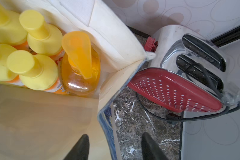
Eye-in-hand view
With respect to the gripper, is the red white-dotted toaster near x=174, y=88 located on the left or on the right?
Right.

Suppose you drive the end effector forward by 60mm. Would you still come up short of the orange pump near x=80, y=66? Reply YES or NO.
NO.

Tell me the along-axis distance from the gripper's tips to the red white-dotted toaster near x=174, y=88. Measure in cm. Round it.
16cm.

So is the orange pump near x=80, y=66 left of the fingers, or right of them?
Left.

